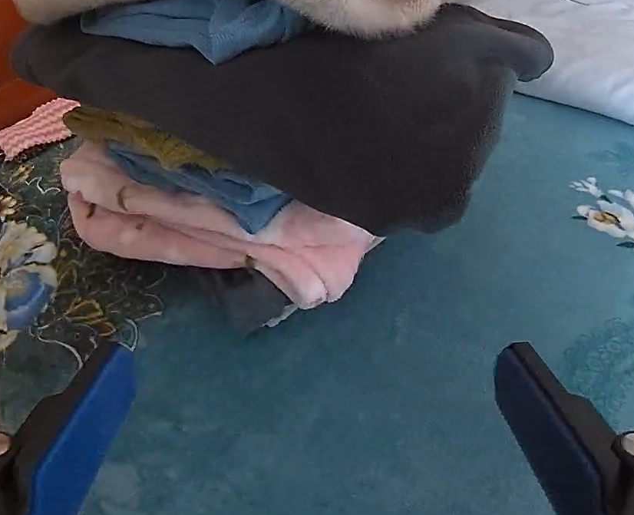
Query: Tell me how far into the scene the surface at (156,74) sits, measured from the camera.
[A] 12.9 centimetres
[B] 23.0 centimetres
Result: [B]
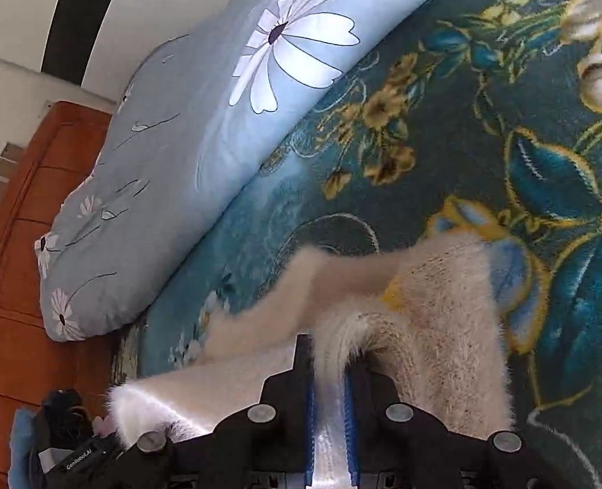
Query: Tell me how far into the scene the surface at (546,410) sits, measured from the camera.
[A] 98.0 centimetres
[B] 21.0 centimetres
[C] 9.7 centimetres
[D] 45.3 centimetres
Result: [C]
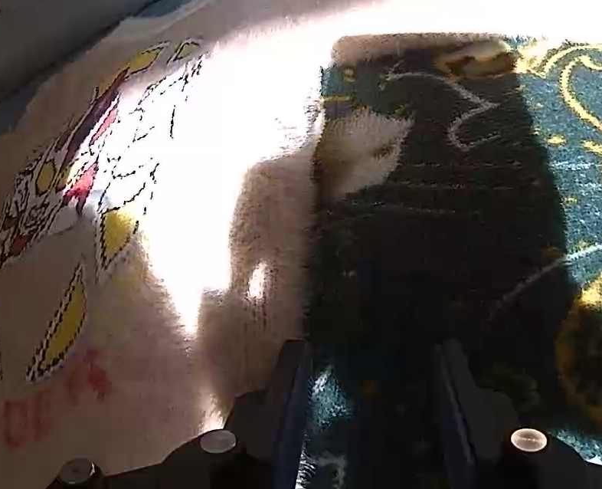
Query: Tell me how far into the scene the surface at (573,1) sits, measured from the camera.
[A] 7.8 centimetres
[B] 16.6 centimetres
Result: [B]
